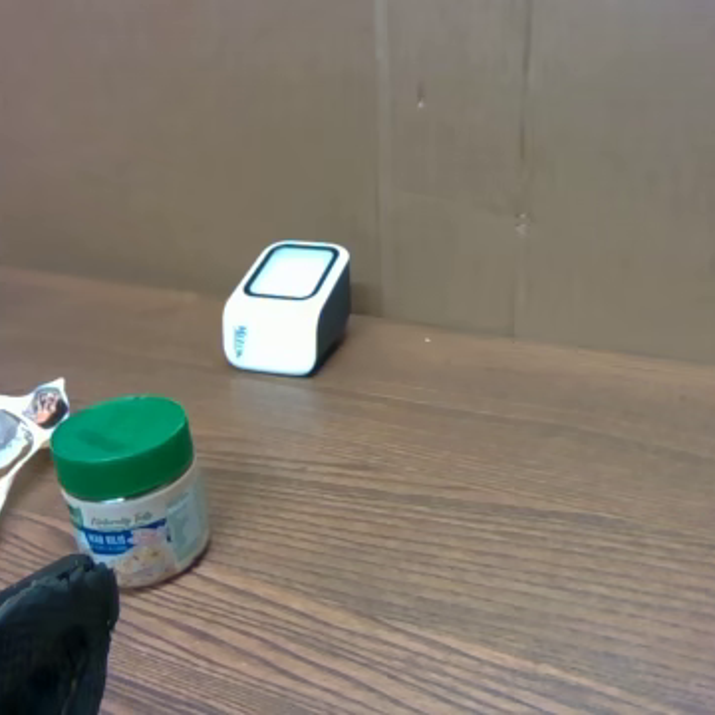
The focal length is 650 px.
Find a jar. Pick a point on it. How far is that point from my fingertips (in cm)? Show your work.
Where the fingertips would meet: pixel (443, 591), depth ≈ 9.5 cm
Jar: pixel (130, 479), depth ≈ 31.0 cm
Ahead = object depth − fingertip depth = 31.0 − 9.5 = 21.5 cm
Right of the fingertips ≈ -15.2 cm
Down from the fingertips ≈ 2.6 cm
Distance = √(ahead² + right² + down²) = √(21.5² + (-15.2)² + 2.6²) = 26.5 cm
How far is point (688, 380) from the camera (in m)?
0.568
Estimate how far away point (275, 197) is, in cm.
70.3
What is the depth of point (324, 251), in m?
0.614
